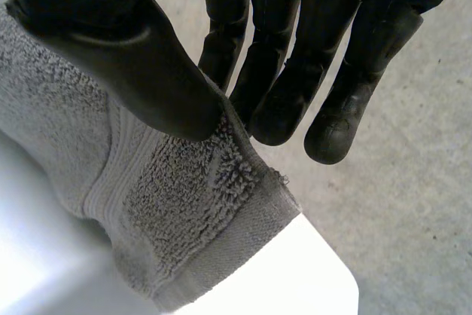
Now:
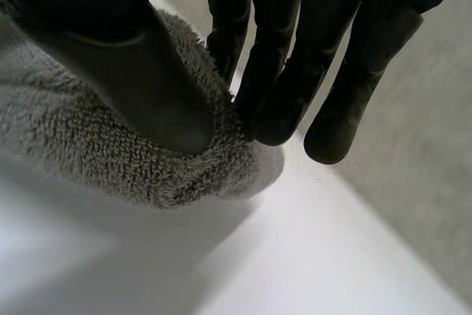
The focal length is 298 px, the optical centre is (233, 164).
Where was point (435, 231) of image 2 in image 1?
[327, 209]
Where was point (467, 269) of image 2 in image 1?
[346, 237]
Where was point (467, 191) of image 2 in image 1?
[349, 180]
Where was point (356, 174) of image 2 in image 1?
[274, 164]
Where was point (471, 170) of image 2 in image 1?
[352, 165]
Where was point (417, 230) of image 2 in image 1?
[315, 209]
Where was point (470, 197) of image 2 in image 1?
[350, 185]
